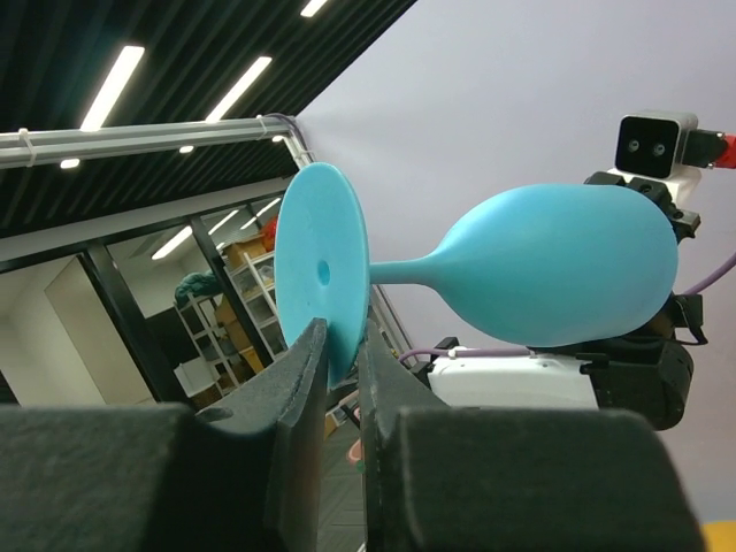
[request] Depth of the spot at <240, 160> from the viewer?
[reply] Somewhere near 429.3 cm.
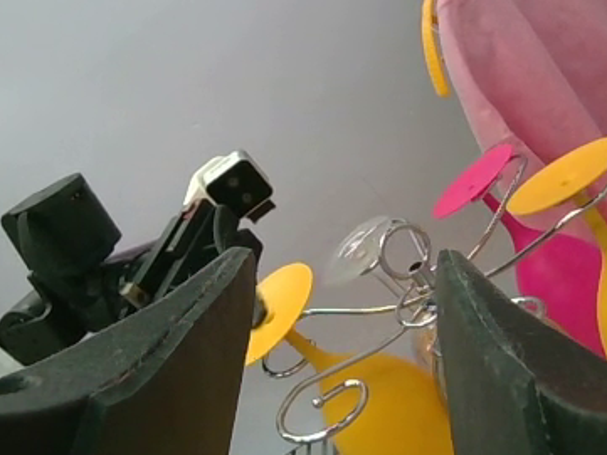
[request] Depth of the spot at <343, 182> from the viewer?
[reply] Somewhere near 87.7 cm.
